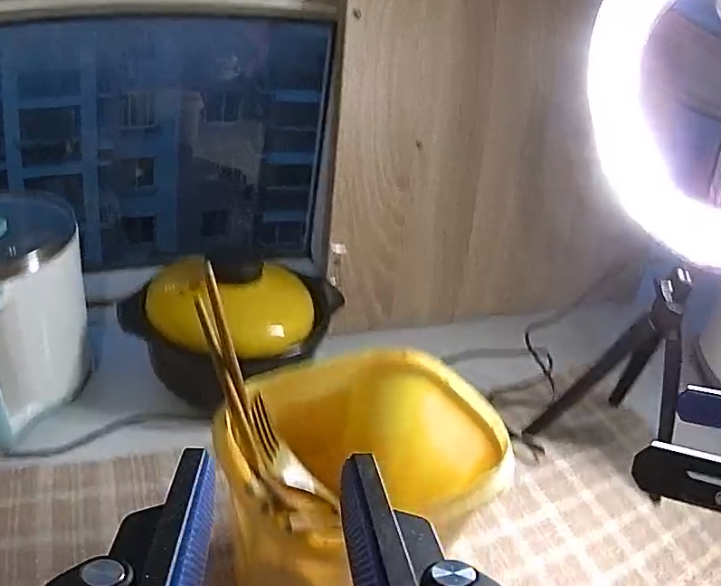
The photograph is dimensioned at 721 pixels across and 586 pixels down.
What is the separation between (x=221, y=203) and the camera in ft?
1.986

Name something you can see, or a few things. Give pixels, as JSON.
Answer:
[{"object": "fork", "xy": [269, 435]}, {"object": "yellow plastic utensil holder", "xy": [364, 444]}, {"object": "yellow-lidded black pot", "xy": [241, 317]}]

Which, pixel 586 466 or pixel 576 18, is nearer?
pixel 586 466

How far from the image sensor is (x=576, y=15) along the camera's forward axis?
0.570 m

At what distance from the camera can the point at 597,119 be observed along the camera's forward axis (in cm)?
36.6

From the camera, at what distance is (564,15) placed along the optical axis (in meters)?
0.562

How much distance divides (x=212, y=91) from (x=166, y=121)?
0.057 m

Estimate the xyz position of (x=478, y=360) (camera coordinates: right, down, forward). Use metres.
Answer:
(0.130, 0.072, 0.603)

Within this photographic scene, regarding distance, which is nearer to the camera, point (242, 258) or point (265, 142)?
point (242, 258)

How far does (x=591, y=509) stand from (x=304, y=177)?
0.460 m

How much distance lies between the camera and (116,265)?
0.585 metres

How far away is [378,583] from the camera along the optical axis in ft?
0.256

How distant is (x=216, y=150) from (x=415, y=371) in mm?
361

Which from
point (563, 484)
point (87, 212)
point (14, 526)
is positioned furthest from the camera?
point (87, 212)

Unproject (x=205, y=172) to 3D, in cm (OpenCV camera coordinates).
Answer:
(-16.4, -13.2, 57.9)

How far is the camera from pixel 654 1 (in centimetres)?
30.9

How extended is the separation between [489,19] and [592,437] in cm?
43.4

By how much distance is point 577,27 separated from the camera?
57.7 centimetres
